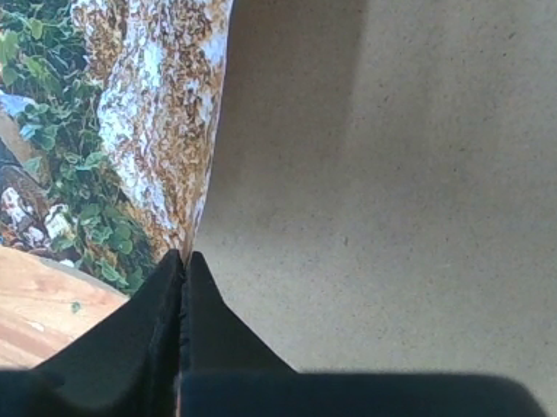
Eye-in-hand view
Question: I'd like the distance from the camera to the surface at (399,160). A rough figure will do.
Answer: 17 cm

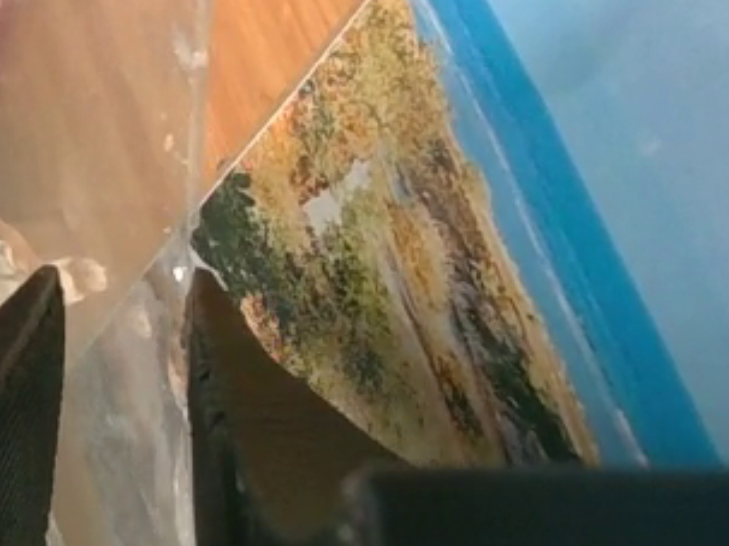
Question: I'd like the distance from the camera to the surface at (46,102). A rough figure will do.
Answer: 23 cm

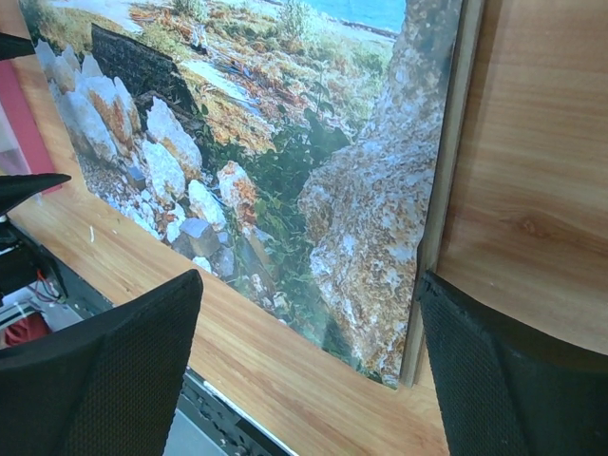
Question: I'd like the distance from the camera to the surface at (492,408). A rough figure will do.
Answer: 8 cm

